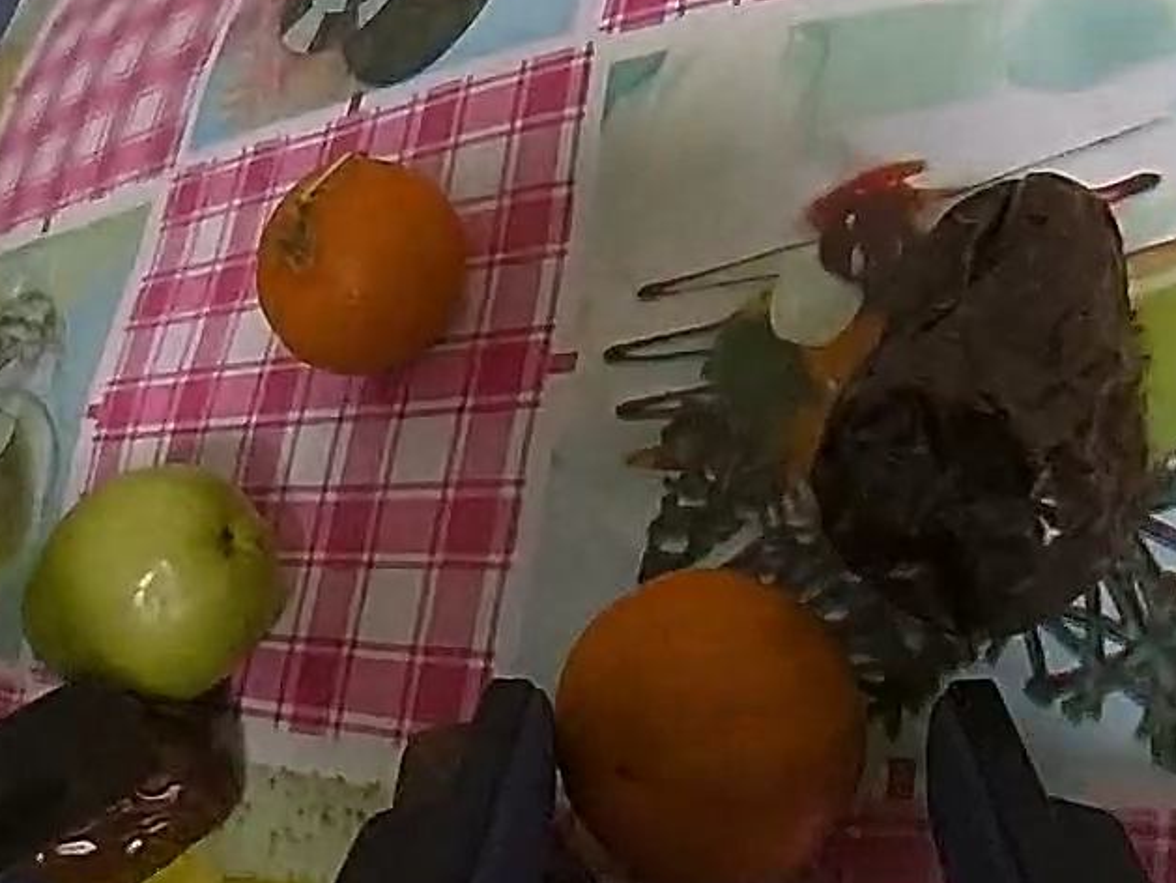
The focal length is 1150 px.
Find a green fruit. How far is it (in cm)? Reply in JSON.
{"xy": [157, 571], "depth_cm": 15.6}
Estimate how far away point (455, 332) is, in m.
0.188
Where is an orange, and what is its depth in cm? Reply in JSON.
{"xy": [709, 706], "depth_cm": 11.1}
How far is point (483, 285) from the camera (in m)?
0.189
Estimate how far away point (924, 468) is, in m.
0.111
